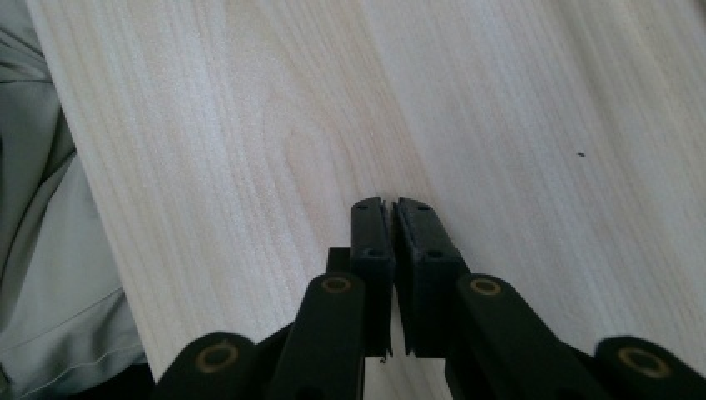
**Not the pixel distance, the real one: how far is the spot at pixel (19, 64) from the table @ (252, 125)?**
219 millimeters

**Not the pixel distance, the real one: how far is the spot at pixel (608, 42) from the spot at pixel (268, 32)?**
105 millimeters

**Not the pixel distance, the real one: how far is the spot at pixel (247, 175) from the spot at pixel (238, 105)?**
23 millimeters

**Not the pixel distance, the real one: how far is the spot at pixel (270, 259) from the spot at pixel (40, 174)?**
188 millimeters

